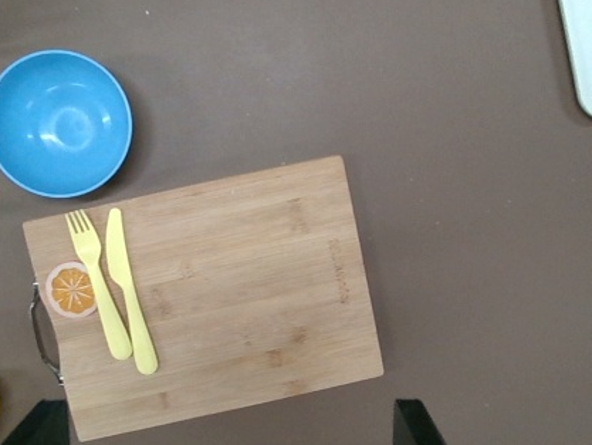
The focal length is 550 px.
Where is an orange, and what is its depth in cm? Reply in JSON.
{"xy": [68, 286], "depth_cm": 55.1}
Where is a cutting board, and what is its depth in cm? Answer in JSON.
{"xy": [249, 262], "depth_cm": 56.1}
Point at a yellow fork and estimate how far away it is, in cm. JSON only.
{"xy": [84, 236], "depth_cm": 54.6}
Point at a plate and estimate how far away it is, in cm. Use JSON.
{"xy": [58, 120], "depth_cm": 53.8}
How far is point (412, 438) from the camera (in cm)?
12.8
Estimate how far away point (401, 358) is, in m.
0.592
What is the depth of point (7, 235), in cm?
56.0
